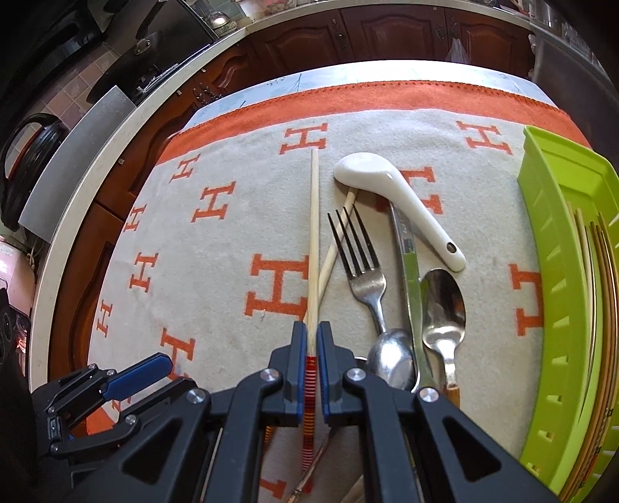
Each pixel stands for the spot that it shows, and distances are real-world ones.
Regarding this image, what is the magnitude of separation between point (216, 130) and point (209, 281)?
24.2 centimetres

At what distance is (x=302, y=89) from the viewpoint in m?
0.27

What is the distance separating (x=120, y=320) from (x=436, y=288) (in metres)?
0.30

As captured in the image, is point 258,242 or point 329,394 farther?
point 258,242

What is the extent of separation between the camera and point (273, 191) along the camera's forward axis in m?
0.19

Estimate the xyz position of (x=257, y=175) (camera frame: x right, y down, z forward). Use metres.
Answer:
(-0.050, -0.085, 0.206)

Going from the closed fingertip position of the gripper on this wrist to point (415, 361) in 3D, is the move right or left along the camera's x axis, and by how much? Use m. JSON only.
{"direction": "right", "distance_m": 0.050}

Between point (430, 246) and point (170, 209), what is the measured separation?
10.57 inches

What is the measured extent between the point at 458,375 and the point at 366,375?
65 millimetres

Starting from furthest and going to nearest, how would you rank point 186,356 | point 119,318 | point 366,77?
point 366,77 > point 119,318 > point 186,356

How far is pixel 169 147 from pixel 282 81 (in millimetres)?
228

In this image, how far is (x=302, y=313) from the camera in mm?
142

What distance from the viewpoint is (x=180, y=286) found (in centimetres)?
18.5

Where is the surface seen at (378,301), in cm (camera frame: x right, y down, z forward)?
(3.8, 2.0, 12.9)

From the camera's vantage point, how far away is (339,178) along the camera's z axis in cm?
16.1

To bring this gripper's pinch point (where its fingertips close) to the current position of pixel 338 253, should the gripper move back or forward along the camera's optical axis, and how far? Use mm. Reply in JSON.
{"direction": "forward", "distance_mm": 20}

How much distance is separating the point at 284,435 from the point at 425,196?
0.18m

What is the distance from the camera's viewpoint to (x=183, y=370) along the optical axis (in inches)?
6.01

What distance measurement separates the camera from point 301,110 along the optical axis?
233mm

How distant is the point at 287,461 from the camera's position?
0.350 ft

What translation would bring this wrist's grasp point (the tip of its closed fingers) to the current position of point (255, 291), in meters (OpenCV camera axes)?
(-0.039, -0.019, 0.029)

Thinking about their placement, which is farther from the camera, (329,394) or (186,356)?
(186,356)

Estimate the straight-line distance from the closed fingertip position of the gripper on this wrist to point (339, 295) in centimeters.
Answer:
2.7

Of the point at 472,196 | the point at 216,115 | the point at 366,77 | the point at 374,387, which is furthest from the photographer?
the point at 216,115

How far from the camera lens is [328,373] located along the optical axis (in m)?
0.08

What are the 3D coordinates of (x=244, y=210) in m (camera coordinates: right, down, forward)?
(-0.056, -0.048, 0.193)

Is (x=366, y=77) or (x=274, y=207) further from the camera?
(x=366, y=77)
